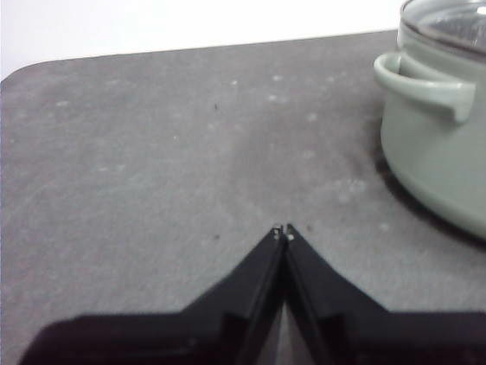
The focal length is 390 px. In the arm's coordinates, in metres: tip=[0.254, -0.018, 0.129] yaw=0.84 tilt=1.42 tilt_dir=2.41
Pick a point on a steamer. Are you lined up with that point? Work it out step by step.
Steamer: pixel (484, 141)
Spot straight below the gripper: below the image
Error right in the image ≈ 0.122 m
Error up in the image ≈ 0.111 m
Image right, in the arm's axes = (cos(yaw), sin(yaw)) = (cos(0.84), sin(0.84)) = (0.667, 0.745)
Image up, in the arm's axes = (-sin(yaw), cos(yaw)) = (-0.745, 0.667)
Move = error right × image right + error up × image up = 0.122 × (0.667, 0.745) + 0.111 × (-0.745, 0.667) = (-0.001, 0.165) m
Target = tip + move = (0.254, -0.018) + (-0.001, 0.165) = (0.253, 0.147) m
Length of the move = √((-0.001)² + 0.165²) = 0.165 m
Lined up (within 0.02 m)? 0.165 ≥ 0.02, so no
